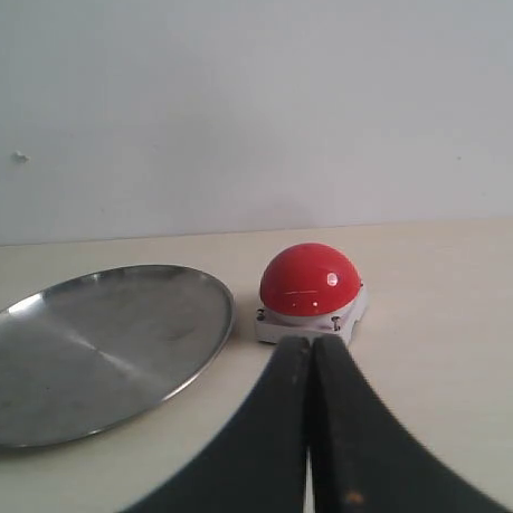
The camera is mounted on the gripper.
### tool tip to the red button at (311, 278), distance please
345 millimetres

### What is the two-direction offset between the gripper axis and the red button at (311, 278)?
right 6 millimetres, down 135 millimetres

